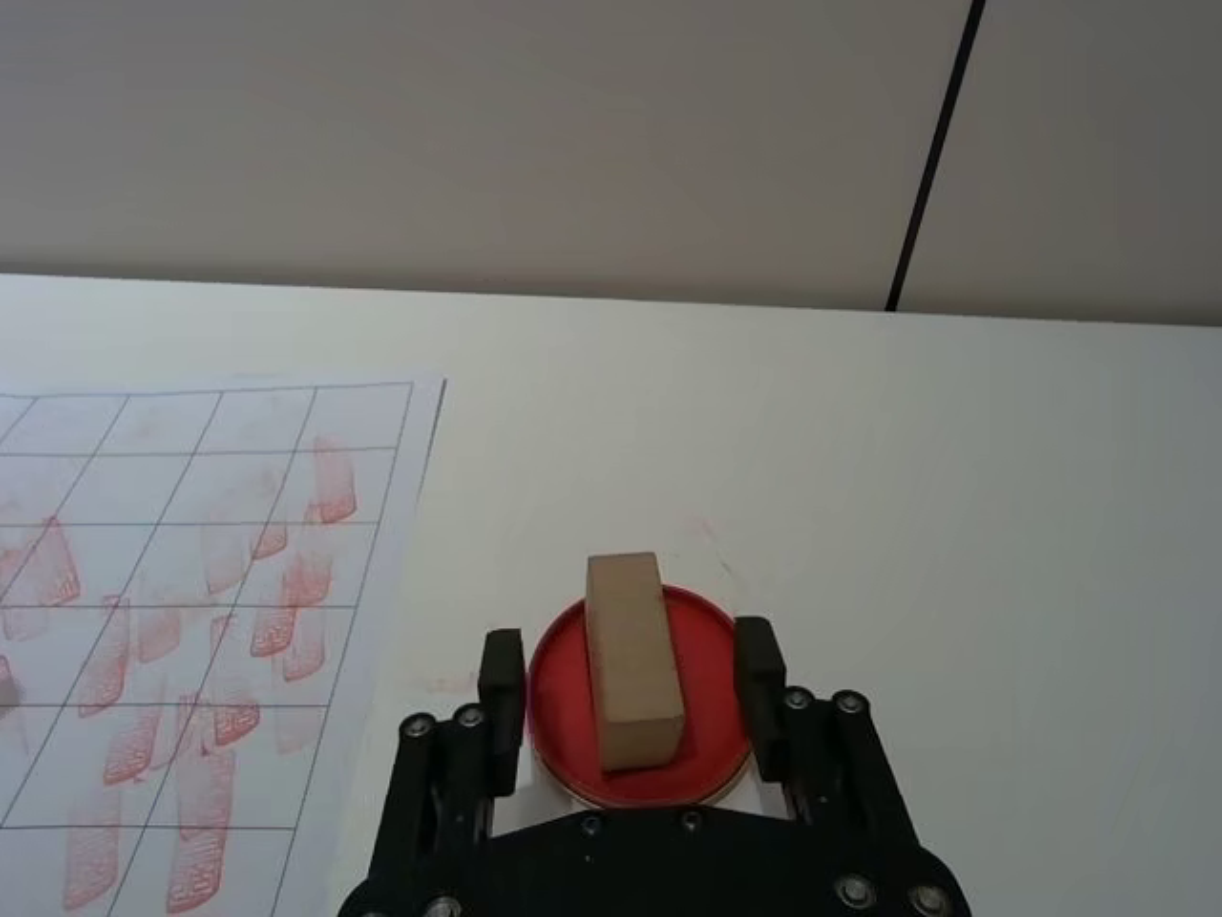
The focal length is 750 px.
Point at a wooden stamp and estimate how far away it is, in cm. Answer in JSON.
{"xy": [631, 619], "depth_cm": 18.2}
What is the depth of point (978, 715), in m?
0.217
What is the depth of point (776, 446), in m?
0.276
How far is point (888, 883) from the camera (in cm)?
10.0
